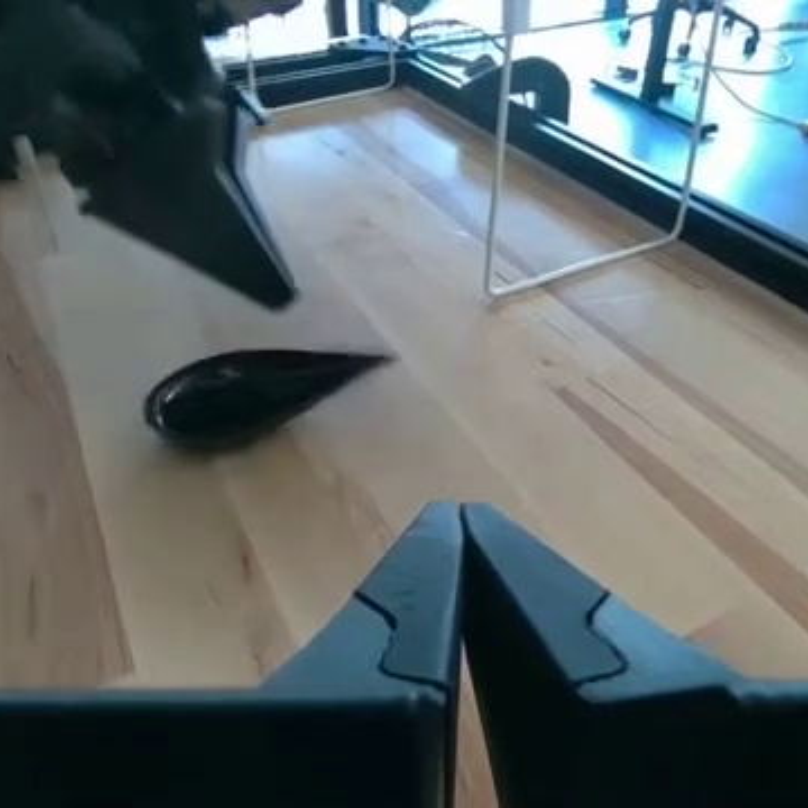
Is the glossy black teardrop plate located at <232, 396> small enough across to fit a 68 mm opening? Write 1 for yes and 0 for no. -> 1
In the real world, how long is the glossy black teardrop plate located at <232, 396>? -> 79 mm
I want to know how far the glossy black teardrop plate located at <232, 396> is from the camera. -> 276 mm
